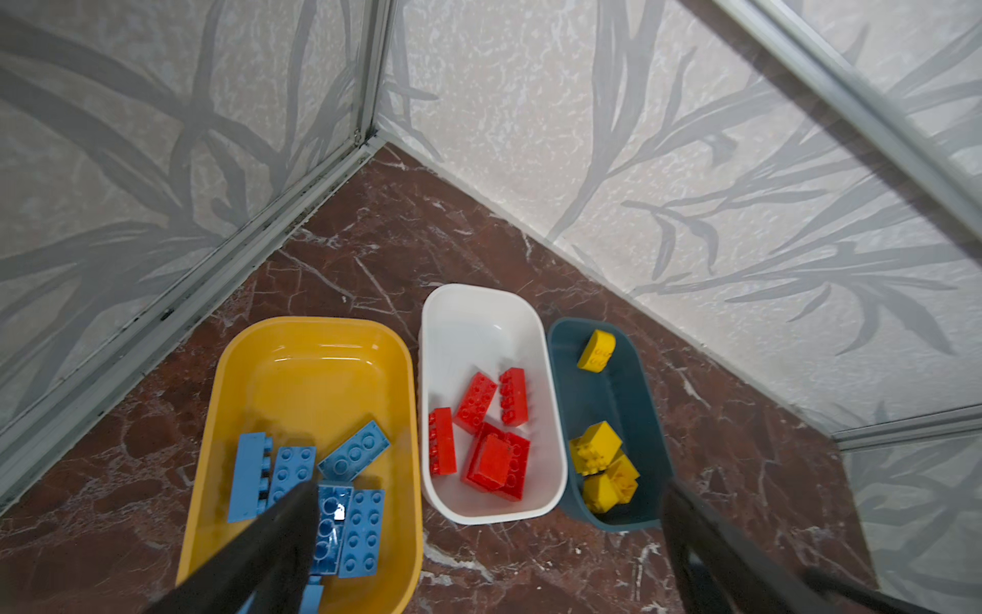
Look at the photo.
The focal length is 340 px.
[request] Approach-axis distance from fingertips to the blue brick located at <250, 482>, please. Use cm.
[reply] 13.6 cm.
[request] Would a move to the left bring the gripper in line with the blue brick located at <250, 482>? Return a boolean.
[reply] True
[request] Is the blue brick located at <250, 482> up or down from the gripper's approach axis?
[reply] Down.
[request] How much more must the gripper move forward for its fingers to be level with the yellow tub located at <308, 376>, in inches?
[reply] 9.5 in.
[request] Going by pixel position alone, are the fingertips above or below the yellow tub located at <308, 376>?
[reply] Below.
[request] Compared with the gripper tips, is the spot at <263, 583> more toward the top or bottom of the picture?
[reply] Bottom.
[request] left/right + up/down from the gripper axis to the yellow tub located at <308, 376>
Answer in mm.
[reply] Left by 190 mm; down by 141 mm.
